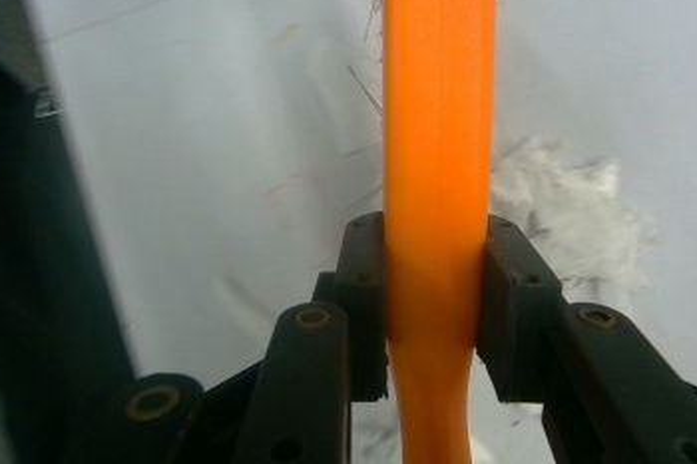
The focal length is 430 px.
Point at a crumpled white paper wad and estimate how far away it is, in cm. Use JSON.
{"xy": [566, 216], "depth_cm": 20.3}
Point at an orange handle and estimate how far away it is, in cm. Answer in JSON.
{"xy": [437, 166], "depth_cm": 8.6}
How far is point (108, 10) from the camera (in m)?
0.217
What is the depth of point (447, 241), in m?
0.088
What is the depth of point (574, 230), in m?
0.202
